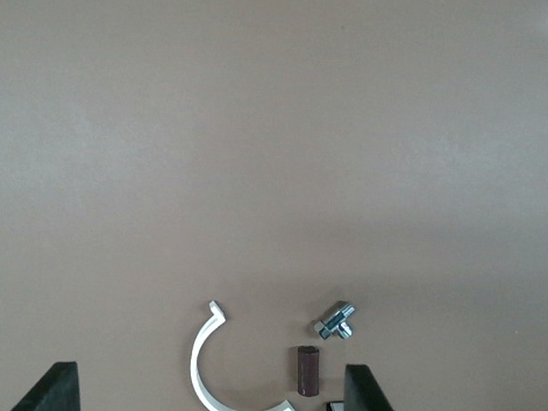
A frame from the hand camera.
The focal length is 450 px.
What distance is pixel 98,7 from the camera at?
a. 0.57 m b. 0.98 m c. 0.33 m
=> a
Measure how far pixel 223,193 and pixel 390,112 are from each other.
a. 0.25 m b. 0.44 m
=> a
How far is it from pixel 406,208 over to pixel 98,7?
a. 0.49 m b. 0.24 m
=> a
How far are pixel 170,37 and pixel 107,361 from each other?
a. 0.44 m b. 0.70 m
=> a
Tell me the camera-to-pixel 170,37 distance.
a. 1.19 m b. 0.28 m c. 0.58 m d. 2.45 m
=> c
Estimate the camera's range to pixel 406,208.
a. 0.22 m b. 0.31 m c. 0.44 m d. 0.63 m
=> d
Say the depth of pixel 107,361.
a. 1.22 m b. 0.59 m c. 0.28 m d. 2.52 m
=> b
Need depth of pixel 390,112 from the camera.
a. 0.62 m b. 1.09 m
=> a
